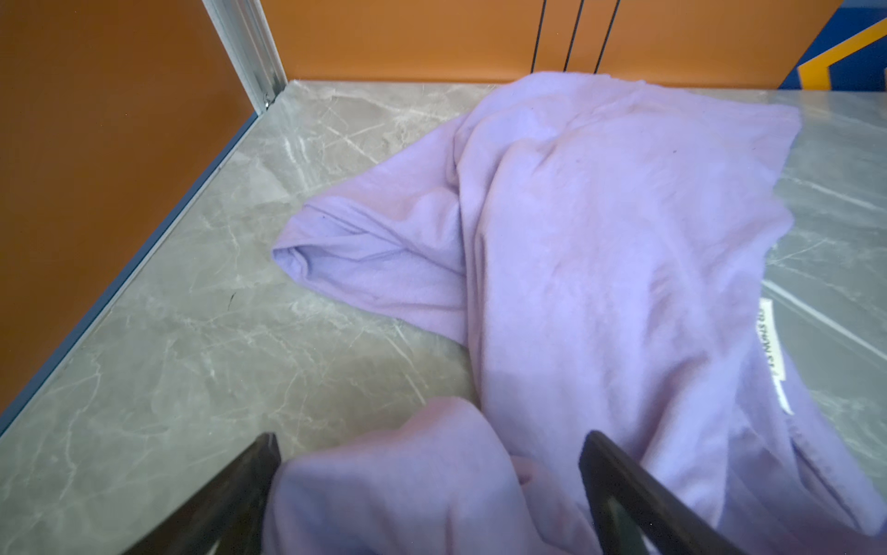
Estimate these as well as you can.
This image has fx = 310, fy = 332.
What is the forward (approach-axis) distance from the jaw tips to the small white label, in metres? 0.066 m
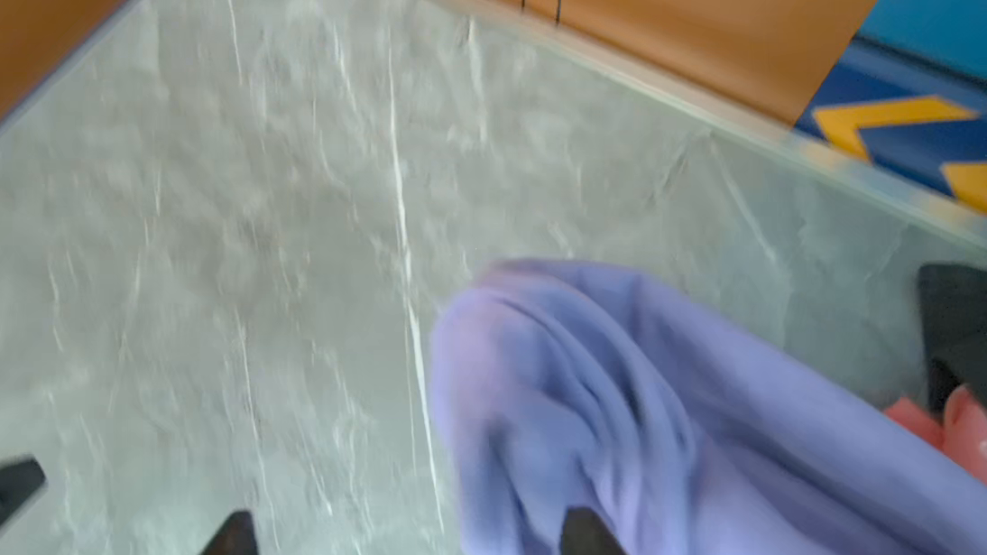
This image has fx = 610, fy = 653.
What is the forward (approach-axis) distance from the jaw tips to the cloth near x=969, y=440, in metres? 0.141 m
